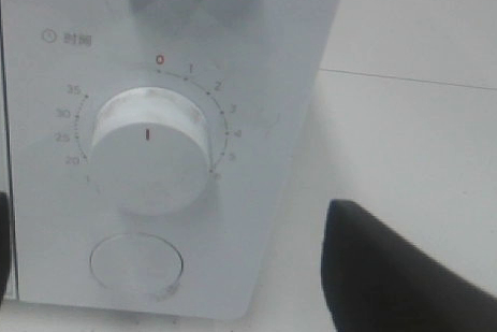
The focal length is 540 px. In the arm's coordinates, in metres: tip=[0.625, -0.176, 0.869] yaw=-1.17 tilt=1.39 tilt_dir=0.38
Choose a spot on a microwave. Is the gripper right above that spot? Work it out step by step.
Microwave: pixel (85, 37)
Going straight down, the gripper lands: below the image
Gap right in the image ≈ -0.032 m
Gap up in the image ≈ 0.058 m
Image right, in the arm's axes = (cos(yaw), sin(yaw)) = (cos(-1.17), sin(-1.17)) = (0.390, -0.921)
Image up, in the arm's axes = (-sin(yaw), cos(yaw)) = (0.921, 0.390)
Move = gap right * image right + gap up * image up = -0.032 * (0.390, -0.921) + 0.058 * (0.921, 0.390) = (0.041, 0.052) m
New position = tip + move = (0.625, -0.176) + (0.041, 0.052) = (0.666, -0.124) m
Length of the move = sqrt(0.041^2 + 0.052^2) = 0.066 m
Lined up (within 0.02 m)? 0.066 >= 0.02, so no
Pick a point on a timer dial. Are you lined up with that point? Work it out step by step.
Timer dial: pixel (149, 156)
Going straight down, the gripper lands: below the image
Gap right in the image ≈ -0.010 m
Gap up in the image ≈ 0.043 m
Image right, in the arm's axes = (cos(yaw), sin(yaw)) = (cos(-1.17), sin(-1.17)) = (0.390, -0.921)
Image up, in the arm's axes = (-sin(yaw), cos(yaw)) = (0.921, 0.390)
Move = gap right * image right + gap up * image up = -0.010 * (0.390, -0.921) + 0.043 * (0.921, 0.390) = (0.036, 0.026) m
New position = tip + move = (0.625, -0.176) + (0.036, 0.026) = (0.661, -0.150) m
Length of the move = sqrt(0.036^2 + 0.026^2) = 0.044 m
Lined up (within 0.02 m)? 0.044 >= 0.02, so no
